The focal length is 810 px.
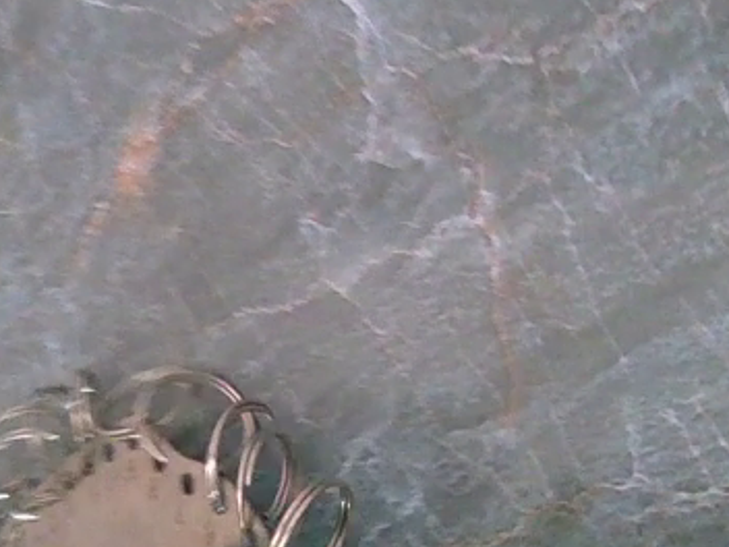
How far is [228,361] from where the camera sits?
0.532 feet

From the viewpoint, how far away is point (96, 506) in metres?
0.166

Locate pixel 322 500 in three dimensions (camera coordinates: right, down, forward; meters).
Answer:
(-0.008, 0.042, 0.148)

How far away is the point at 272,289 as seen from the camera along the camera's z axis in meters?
0.157

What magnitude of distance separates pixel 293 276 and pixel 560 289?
52 mm

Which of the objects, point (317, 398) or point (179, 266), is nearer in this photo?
point (317, 398)

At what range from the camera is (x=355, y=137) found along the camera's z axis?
0.489ft

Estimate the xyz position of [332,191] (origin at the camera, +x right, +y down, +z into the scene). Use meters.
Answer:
(-0.006, -0.015, 0.151)

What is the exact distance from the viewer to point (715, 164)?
11.7 cm

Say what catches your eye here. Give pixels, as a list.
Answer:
- keyring [117, 535]

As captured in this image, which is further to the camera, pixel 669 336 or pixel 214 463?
pixel 214 463

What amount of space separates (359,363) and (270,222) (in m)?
0.034

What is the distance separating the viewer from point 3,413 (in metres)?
0.203

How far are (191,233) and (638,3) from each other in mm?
94

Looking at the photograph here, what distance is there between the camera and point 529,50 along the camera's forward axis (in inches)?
5.21

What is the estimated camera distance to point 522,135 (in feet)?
0.433

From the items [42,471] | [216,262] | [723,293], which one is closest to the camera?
[723,293]
